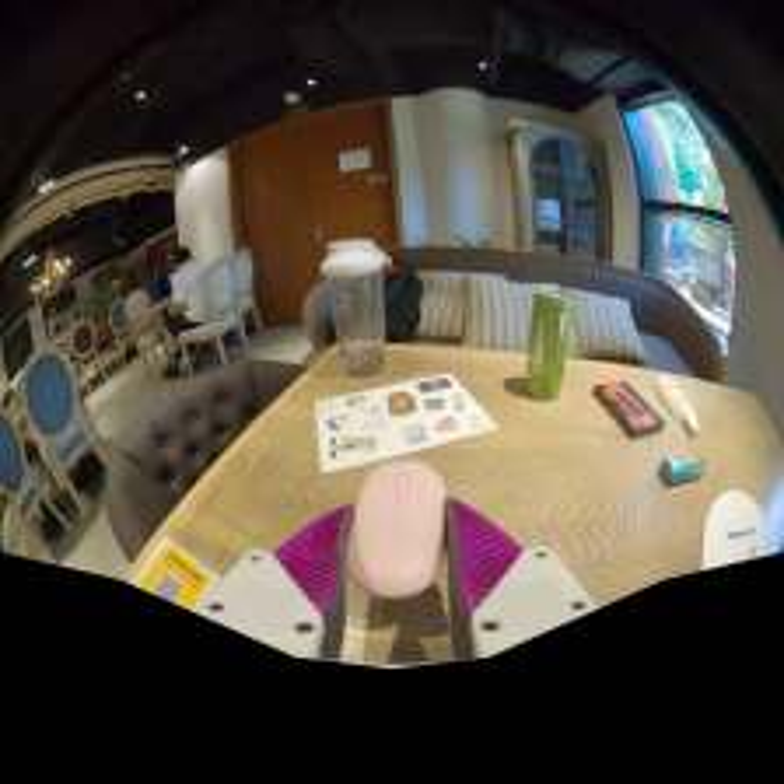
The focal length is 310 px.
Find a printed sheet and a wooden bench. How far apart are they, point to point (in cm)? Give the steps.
Printed sheet: at (407, 418), depth: about 40.1 cm
Wooden bench: at (561, 474), depth: about 28.4 cm
Gap across the image: about 17.1 cm
Depth gap = 40.1 - 28.4 = 11.7 cm
Straight-line distance = sqrt(gap across the image^2 + depth gap^2) = sqrt(17.1^2 + 11.7^2) = 20.7 cm
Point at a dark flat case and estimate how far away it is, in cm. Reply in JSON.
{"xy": [628, 407], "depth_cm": 34.0}
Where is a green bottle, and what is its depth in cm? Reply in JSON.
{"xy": [547, 341], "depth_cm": 36.4}
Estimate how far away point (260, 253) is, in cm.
297.4
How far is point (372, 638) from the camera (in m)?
0.166
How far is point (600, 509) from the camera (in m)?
0.234
